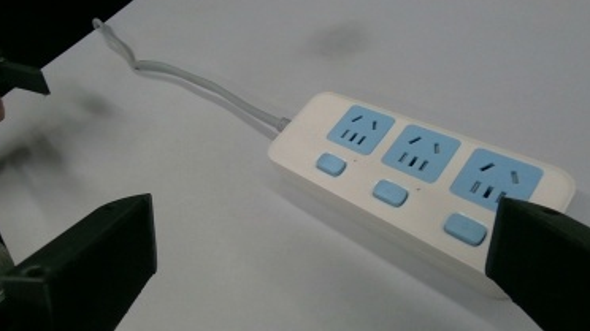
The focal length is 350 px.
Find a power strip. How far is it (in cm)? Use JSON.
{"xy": [417, 179], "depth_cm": 19.3}
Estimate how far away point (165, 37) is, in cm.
45.4
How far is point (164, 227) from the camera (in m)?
0.270
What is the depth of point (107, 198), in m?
0.310
